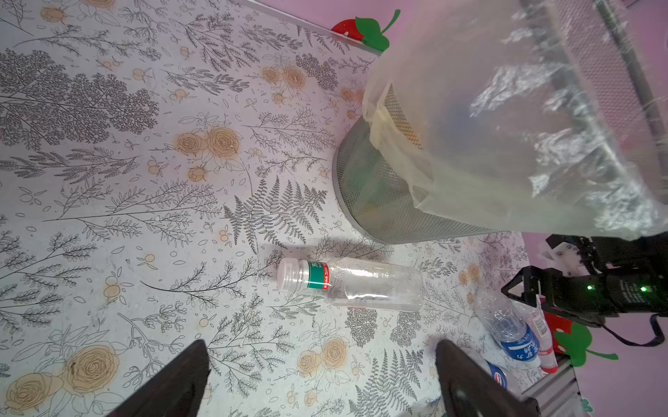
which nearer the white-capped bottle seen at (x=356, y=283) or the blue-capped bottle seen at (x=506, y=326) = The white-capped bottle.
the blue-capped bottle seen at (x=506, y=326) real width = 0.059 metres.
